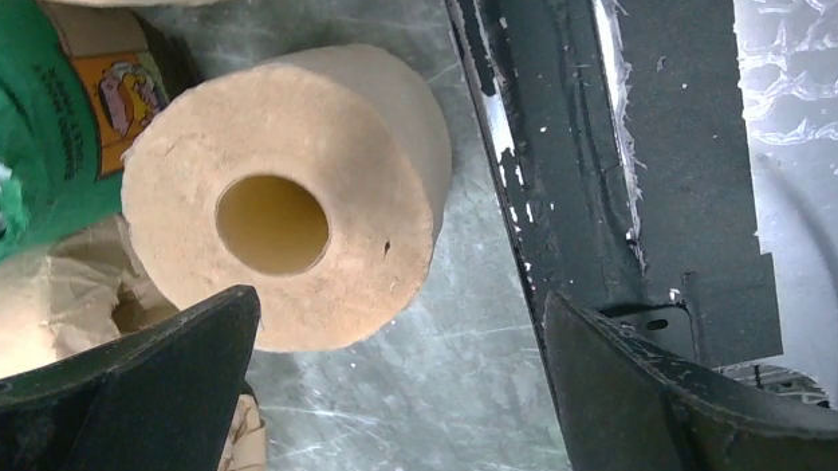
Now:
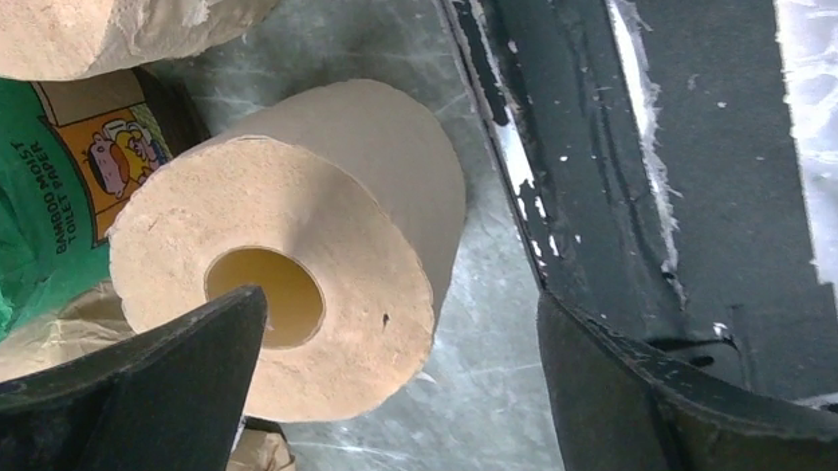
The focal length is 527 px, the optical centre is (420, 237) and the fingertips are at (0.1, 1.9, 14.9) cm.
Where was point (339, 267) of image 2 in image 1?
[348, 195]
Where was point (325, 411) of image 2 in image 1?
[321, 340]
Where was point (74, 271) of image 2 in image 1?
[76, 202]
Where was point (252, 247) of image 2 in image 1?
[267, 174]
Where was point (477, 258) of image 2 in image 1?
[458, 222]
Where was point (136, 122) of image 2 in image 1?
[140, 67]
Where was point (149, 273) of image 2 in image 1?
[161, 197]
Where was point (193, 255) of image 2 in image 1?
[208, 180]
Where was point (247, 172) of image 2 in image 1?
[270, 99]
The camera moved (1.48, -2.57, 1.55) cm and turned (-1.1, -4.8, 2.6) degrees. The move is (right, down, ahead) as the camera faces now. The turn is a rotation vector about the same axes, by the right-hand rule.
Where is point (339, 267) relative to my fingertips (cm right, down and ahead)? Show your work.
Same point in image 1: (348, 195)
Lens distortion: small
With the camera's turn undone = (348, 195) rotated by (1.1, 4.8, -2.6) degrees = (390, 187)
Parallax in y = 187 - 267 = -80 px
Pixels from centre = 187 - 237 = -50 px
Depth = (focal length · move down - pixels from centre · move ahead) / parallax = (527 · (-2.57) - (-50) · 1.55) / (-80) = (-1354.39 - (-77.5)) / (-80) = -1276.89 / (-80) = 16.0 cm
Right of the camera = (x - centre x) · depth / focal length = (339 - 420) · 16.0 / 527 = -2.5 cm
Down from the camera = (y - centre y) · depth / focal length = (267 - 237) · 16.0 / 527 = 0.9 cm
Offset = (right, down, depth) - fingertips = (-2.5, 0.9, 16.0) - (0.1, 1.9, 14.9) = (-2.6, -1.0, 1.1) cm
Between the fingers? maybe
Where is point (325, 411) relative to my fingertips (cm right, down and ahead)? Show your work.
Same point in image 1: (321, 340)
Lens distortion: small
With the camera's turn undone = (321, 340) rotated by (1.1, 4.8, -2.6) degrees = (371, 332)
Parallax in y = 332 - 411 = -79 px
Pixels from centre = 332 - 237 = 95 px
Depth = (focal length · move down - pixels from centre · move ahead) / parallax = (527 · (-2.57) - 95 · 1.55) / (-79) = (-1354.39 - 147.25) / (-79) = -1501.64 / (-79) = 19.0 cm
Right of the camera = (x - centre x) · depth / focal length = (325 - 420) · 19.0 / 527 = -3.4 cm
Down from the camera = (y - centre y) · depth / focal length = (411 - 237) · 19.0 / 527 = 6.3 cm
Offset = (right, down, depth) - fingertips = (-3.4, 6.3, 19.0) - (0.1, 1.9, 14.9) = (-3.5, 4.4, 4.1) cm
Between the fingers? no
